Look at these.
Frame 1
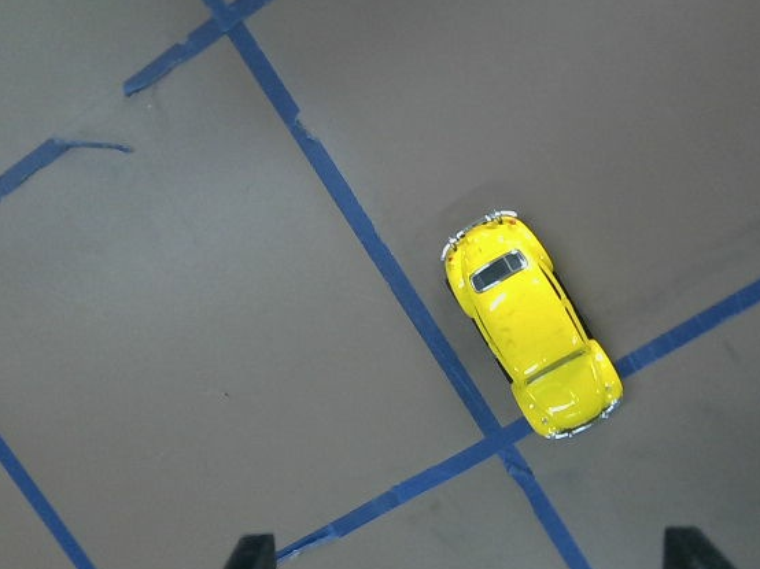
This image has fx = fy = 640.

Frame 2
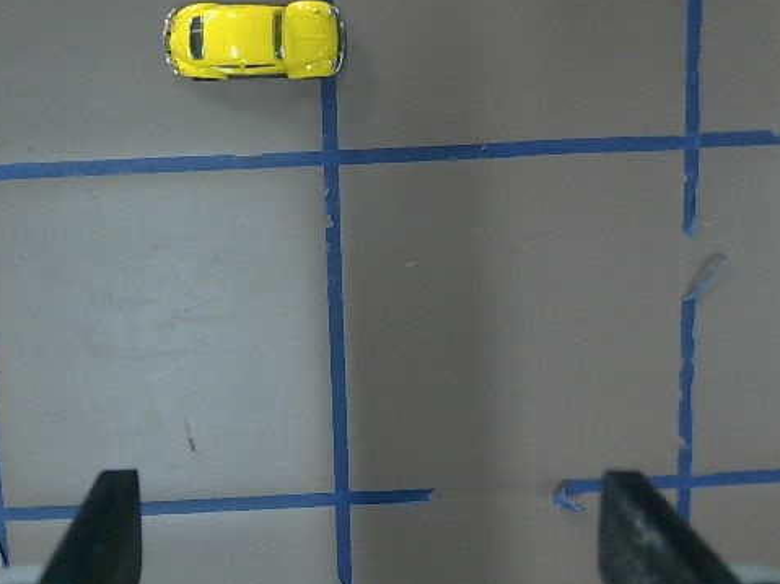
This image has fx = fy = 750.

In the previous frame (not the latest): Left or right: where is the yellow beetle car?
right
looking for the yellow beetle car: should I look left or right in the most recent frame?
left
